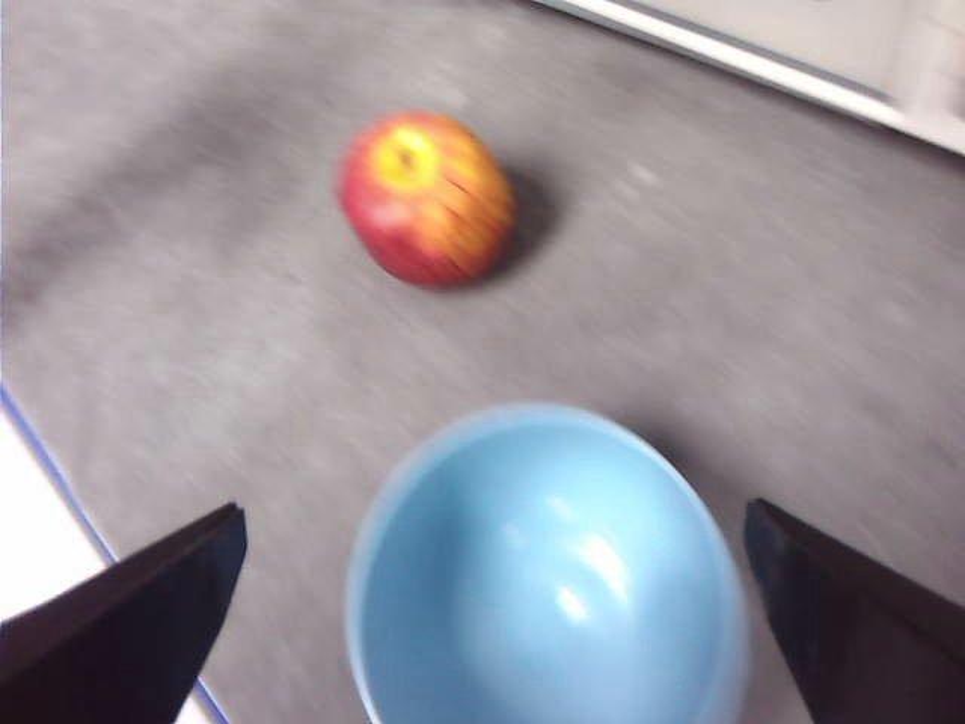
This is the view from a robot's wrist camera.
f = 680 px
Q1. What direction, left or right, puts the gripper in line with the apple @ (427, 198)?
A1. Going by the photo, left.

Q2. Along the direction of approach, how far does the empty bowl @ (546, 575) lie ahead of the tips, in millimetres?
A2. Close to 110 mm.

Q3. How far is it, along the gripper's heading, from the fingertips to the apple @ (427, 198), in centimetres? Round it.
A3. 19 cm ahead.

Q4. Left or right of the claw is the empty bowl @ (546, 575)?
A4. Right, judging by the image.

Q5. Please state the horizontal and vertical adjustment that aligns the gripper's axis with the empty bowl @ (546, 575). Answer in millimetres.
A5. Go 19 mm right and 100 mm down.

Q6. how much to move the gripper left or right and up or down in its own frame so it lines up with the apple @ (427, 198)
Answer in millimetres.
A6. It's 29 mm left and 32 mm up.

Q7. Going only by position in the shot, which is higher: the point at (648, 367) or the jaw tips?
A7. In the shot, the point at (648, 367) appears higher than the jaw tips.

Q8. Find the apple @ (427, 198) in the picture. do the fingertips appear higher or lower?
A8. The fingertips are lower in the picture.

